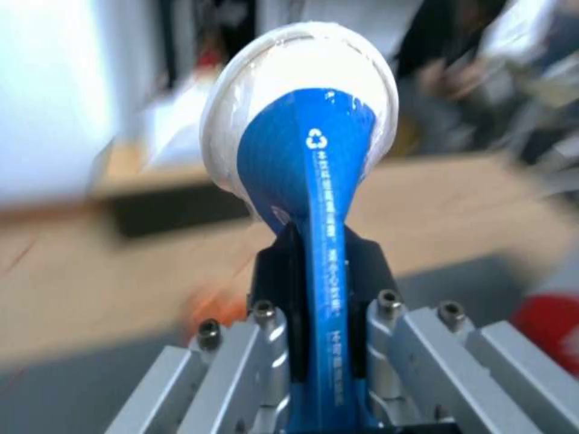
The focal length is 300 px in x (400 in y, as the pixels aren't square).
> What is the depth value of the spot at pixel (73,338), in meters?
0.373 m
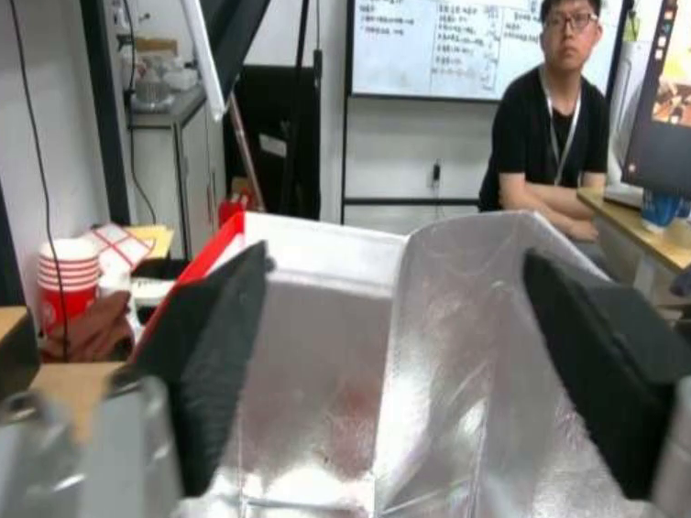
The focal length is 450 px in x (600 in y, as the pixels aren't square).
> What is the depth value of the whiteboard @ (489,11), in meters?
2.278 m
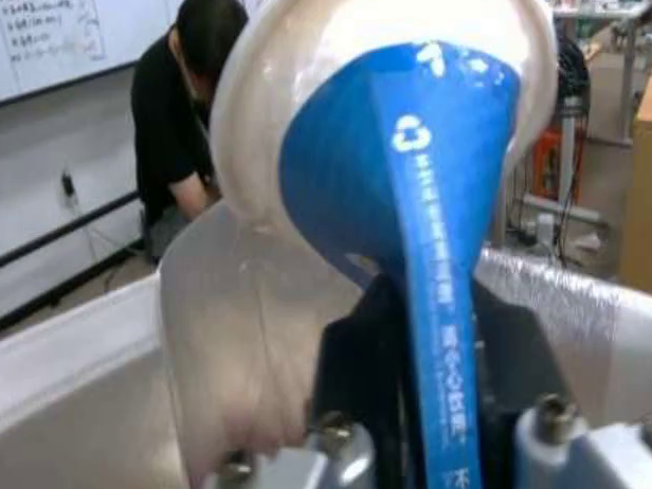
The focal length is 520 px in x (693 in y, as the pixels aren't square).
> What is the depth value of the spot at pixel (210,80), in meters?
1.485 m
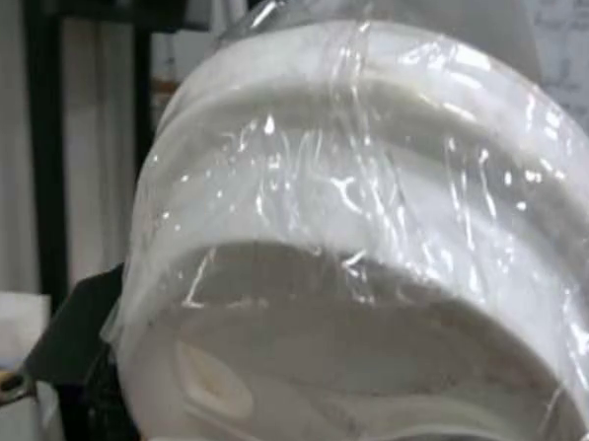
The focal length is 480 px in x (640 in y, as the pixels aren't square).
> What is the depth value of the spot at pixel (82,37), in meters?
0.884 m
